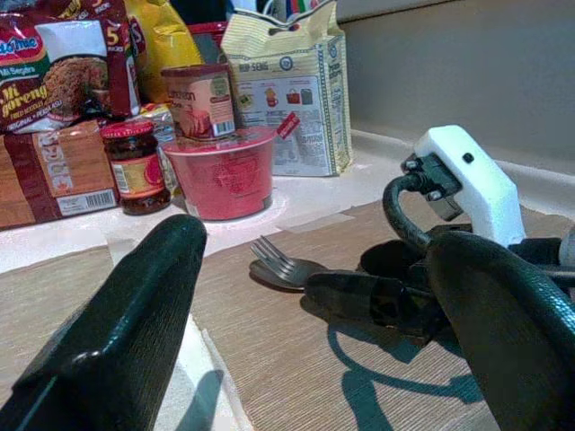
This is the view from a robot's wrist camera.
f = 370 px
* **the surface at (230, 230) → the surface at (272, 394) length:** 21.8 cm
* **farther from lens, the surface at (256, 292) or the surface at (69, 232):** The surface at (69, 232)
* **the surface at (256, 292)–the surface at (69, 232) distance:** 27.7 cm
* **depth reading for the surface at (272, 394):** 19.4 cm
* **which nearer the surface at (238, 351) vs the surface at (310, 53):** The surface at (238, 351)
